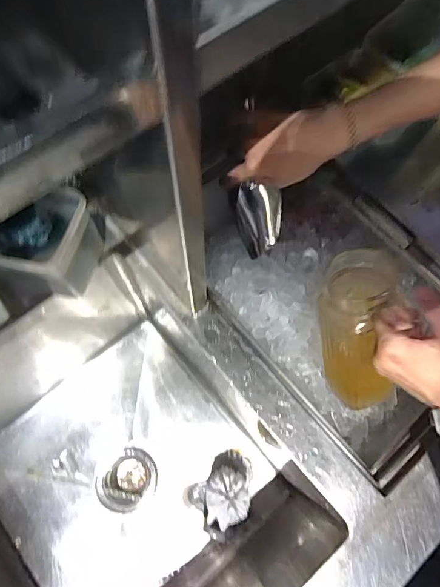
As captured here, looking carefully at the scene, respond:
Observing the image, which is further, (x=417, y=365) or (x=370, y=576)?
(x=370, y=576)

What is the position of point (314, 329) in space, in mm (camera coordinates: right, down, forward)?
(171, 65, 678)

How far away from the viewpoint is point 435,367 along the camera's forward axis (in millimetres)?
336

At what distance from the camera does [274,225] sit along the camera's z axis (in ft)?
1.786

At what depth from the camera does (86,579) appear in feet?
2.061

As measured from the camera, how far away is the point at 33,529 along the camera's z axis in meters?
0.657

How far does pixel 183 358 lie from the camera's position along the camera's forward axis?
76.5 cm

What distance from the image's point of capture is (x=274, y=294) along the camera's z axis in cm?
72.6

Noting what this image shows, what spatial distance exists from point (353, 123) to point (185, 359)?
1.743 ft

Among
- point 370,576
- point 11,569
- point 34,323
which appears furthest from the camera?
point 11,569

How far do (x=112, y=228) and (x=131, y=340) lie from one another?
0.328 m

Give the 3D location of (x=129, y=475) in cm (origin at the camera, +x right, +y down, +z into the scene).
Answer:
(-18.0, 36.2, 73.8)

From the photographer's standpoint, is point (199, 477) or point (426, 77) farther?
point (199, 477)

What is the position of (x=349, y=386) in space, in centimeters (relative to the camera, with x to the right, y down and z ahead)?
(18.6, 13.3, 53.2)

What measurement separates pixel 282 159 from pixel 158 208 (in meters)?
0.188

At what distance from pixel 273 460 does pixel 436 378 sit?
0.435m

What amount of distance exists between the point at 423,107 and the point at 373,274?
17.3cm

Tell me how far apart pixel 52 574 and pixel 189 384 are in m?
0.393

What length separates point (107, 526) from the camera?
669mm

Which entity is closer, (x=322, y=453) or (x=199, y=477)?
(x=322, y=453)

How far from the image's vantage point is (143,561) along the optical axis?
0.649 m

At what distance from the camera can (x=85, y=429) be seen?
0.722 m

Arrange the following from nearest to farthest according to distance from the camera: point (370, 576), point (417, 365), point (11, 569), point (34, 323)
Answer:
1. point (417, 365)
2. point (370, 576)
3. point (34, 323)
4. point (11, 569)
